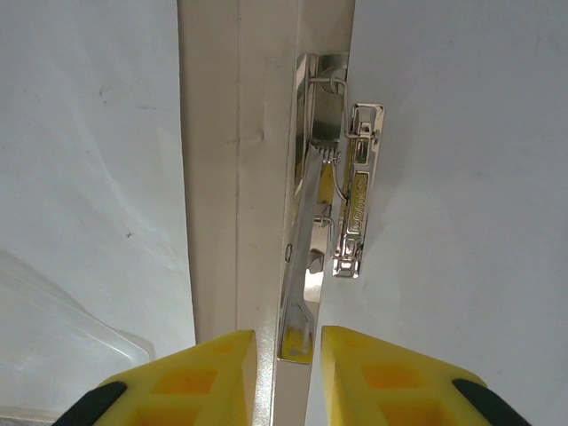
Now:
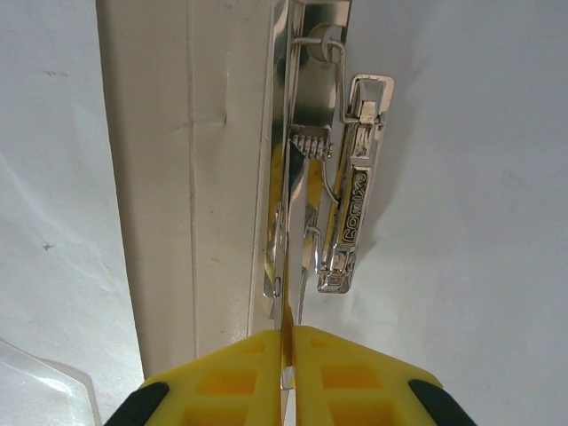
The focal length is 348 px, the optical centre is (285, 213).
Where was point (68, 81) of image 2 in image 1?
[156, 112]
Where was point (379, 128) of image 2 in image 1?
[375, 142]
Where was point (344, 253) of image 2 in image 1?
[353, 241]
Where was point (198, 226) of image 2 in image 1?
[241, 218]
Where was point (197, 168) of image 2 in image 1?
[242, 172]
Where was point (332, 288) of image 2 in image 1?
[345, 273]
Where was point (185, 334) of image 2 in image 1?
[229, 308]
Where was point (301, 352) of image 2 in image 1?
on the gripper
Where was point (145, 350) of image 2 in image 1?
[197, 322]
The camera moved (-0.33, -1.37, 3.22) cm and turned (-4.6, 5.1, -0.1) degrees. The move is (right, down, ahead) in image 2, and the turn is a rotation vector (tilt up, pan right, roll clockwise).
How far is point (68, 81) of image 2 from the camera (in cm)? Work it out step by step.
Same point in image 1: (156, 112)
Lens distortion: small
With the camera's turn undone = (156, 112) rotated by (4.6, -5.1, 0.1) degrees = (115, 76)
Shift in x = 115 - 68 = 47 px
Pixels from centre = 115 - 285 = -170 px
Depth = (focal length · move right - pixels from centre · move ahead) / shift = (348 · (-0.33) - (-170) · 3.22) / 47 = (-114.84 - (-547.4)) / 47 = 432.56 / 47 = 9.2 cm
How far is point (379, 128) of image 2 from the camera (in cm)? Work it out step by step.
Same point in image 1: (375, 142)
Lens distortion: small
With the camera's turn undone = (375, 142) rotated by (4.6, -5.1, 0.1) degrees = (344, 114)
Shift in x = 344 - 379 = -35 px
Pixels from centre = 344 - 285 = 59 px
Depth = (focal length · move right - pixels from centre · move ahead) / shift = (348 · (-0.33) - 59 · 3.22) / (-35) = (-114.84 - 189.98) / (-35) = -304.82 / (-35) = 8.7 cm
